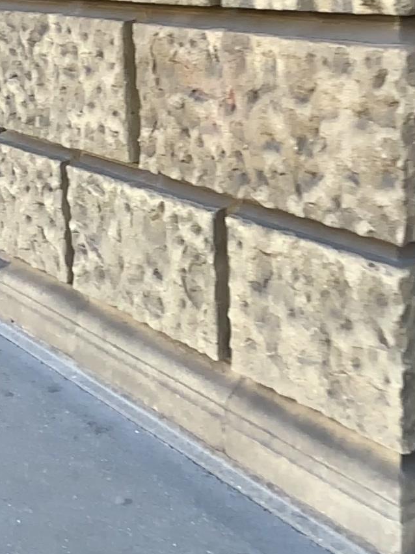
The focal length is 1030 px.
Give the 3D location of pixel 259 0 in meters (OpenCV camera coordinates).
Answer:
(0.13, -0.68, 2.48)

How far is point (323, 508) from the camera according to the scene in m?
2.73

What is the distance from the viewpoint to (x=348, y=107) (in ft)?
7.60

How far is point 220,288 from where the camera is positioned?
2903 mm

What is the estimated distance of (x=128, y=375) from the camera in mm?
3411

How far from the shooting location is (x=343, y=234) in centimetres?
247

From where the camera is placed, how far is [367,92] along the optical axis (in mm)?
2259

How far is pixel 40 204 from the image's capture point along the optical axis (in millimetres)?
3728

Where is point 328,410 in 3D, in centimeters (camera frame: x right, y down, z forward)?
(30, 33, 264)

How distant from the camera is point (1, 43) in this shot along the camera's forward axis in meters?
3.64

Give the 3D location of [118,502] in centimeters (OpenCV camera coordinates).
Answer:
(-24, 61, 292)

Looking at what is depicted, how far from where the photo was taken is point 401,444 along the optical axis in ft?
8.29
